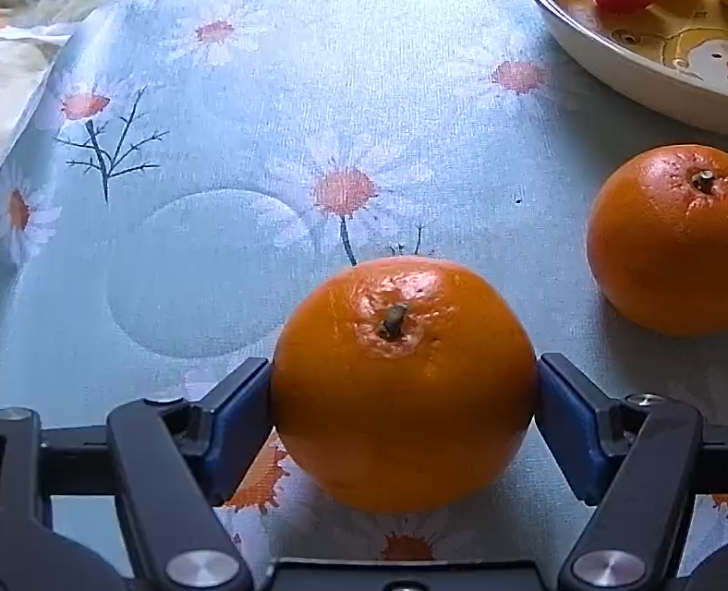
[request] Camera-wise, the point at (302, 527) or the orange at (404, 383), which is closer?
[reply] The orange at (404, 383).
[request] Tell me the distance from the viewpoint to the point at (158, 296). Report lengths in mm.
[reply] Approximately 212 mm.
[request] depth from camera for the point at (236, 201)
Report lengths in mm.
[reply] Approximately 236 mm.
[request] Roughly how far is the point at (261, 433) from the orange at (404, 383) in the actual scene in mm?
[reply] Approximately 30 mm.
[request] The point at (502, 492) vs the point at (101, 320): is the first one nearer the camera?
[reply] Yes.
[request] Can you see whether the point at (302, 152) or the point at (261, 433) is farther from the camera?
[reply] The point at (302, 152).
